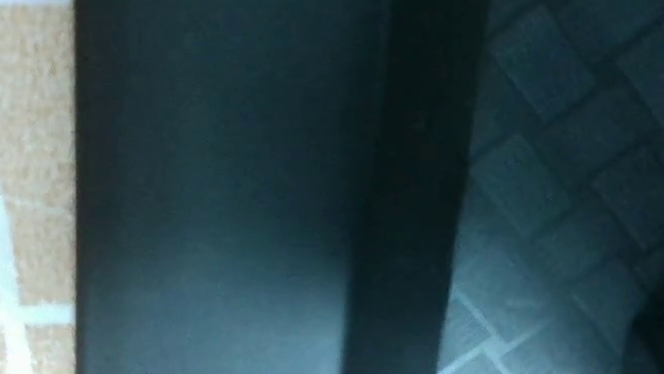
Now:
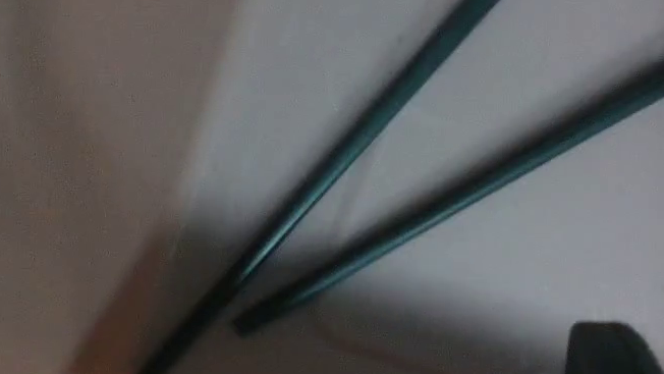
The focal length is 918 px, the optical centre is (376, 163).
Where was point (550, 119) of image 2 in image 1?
out of view
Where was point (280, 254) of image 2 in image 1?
out of view
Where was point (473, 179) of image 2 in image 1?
out of view
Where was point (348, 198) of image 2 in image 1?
out of view
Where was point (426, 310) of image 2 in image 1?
out of view
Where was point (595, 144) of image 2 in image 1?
out of view
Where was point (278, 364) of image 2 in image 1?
out of view
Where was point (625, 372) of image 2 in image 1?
on the gripper
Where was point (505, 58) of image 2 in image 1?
out of view
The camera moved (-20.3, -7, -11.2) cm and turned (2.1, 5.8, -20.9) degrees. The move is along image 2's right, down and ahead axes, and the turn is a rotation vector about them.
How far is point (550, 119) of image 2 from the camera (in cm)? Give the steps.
In image 1: out of view, so can't triangulate
Depth by eye ~ 19.2 cm
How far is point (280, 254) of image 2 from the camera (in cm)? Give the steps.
In image 1: out of view, so can't triangulate
Depth by eye ~ 20.2 cm
